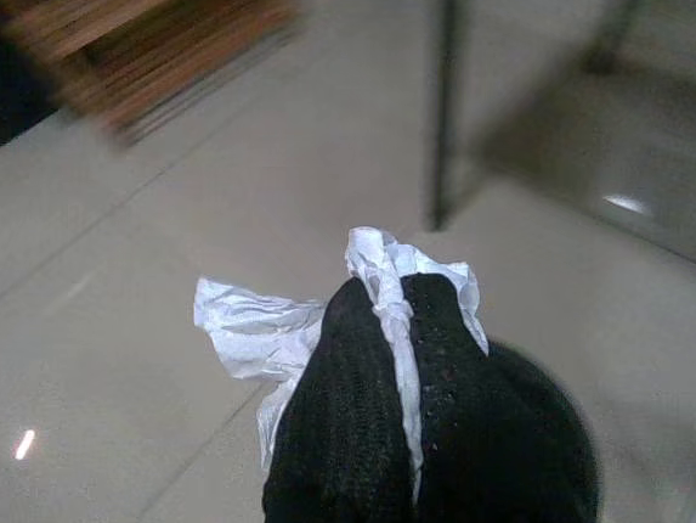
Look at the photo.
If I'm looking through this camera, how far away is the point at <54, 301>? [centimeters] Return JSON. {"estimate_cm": 89.9}
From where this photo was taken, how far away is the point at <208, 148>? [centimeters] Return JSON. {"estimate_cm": 107.4}
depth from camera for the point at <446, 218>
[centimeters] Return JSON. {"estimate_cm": 91.0}
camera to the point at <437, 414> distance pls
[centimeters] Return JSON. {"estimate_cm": 6.2}
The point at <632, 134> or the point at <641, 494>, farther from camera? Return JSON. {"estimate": "point at <632, 134>"}
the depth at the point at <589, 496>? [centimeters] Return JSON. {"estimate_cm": 42.7}
